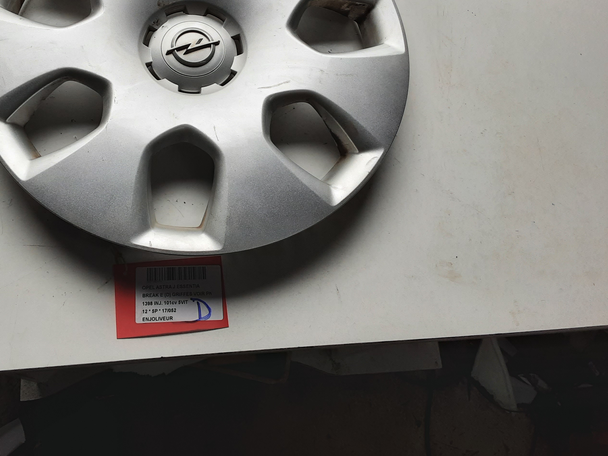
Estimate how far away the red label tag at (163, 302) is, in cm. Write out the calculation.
Endpoints: (114, 302), (224, 292)
Actual size ≈ 10.0 cm
Size in pixels = √((224 - 114)² + (302 - 292)²) = 110 px
Focal length ≈ 610 px
Depth = focal length × actual size / size in pixels = 610 × 10.0 / 110 = 55.5 cm
